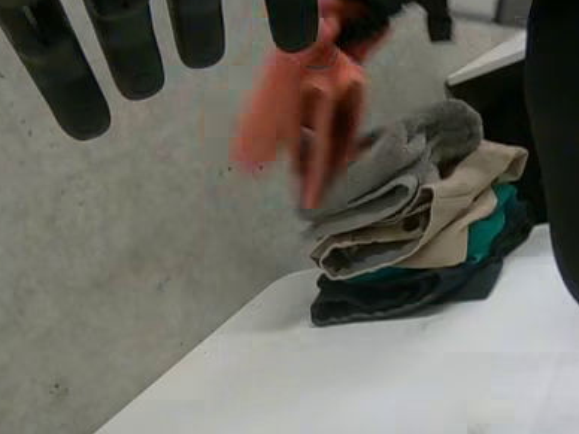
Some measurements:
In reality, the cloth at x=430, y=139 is 0.069 m wide.
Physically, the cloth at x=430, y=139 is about 0.242 m in length.
